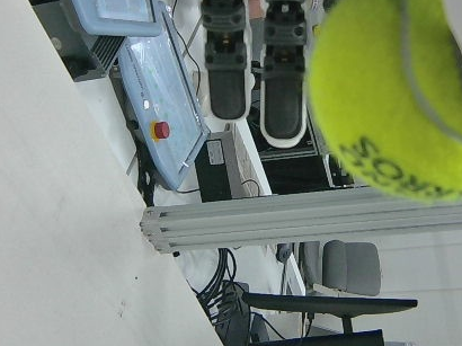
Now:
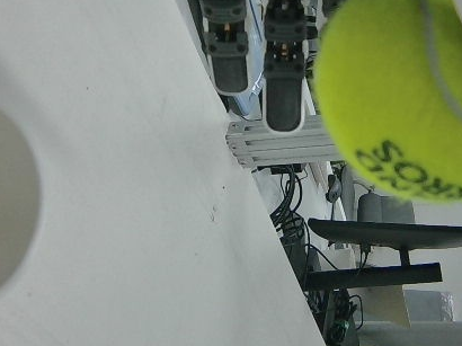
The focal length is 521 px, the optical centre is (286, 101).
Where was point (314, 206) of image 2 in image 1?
[262, 268]
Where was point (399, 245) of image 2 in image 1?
[341, 314]
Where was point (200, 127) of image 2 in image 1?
[107, 220]
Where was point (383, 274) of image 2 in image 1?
[326, 343]
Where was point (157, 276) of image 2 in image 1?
out of view
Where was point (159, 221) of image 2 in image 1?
[50, 330]
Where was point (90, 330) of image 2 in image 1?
out of view
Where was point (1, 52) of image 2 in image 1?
out of view
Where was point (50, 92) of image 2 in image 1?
out of view
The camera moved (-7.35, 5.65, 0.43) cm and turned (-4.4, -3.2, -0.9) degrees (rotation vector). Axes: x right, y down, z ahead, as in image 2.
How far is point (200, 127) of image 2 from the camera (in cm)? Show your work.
Match in image 1: (107, 220)
Lens distortion: small
Corrected for the turn = (107, 220) rotated by (4.4, 3.2, 0.9) degrees = (140, 174)
Disparity in x = 140 − 200 = -60 px
Pixels from centre = 140 − 286 = -146 px
Depth = (focal length × move right − pixels from centre × move ahead) ÷ disparity = (521 × (-7.35) − (-146) × 0.43) ÷ (-60) = (-3829.35 − (-62.78)) ÷ (-60) = -3766.57 ÷ (-60) = 62.8 cm
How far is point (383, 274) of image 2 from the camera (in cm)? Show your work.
Match in image 1: (326, 343)
Lens distortion: small
Corrected for the turn = (326, 343) rotated by (4.4, 3.2, 0.9) degrees = (350, 298)
Disparity in x = 350 − 383 = -33 px
Pixels from centre = 350 − 286 = 64 px
Depth = (focal length × move right − pixels from centre × move ahead) ÷ disparity = (521 × (-7.35) − 64 × 0.43) ÷ (-33) = (-3829.35 − 27.52) ÷ (-33) = -3856.87 ÷ (-33) = 116.9 cm
